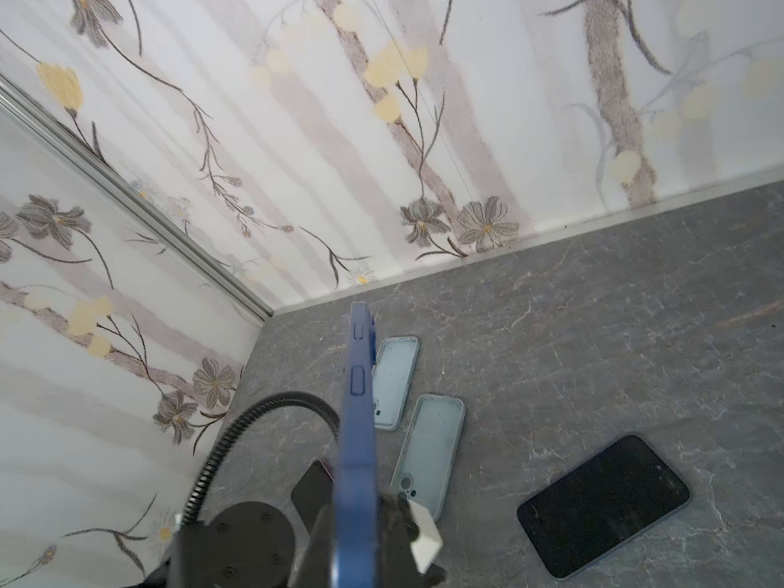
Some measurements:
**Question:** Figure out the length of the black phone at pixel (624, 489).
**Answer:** approx. 145 millimetres

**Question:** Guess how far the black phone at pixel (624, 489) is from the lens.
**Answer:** approx. 382 millimetres

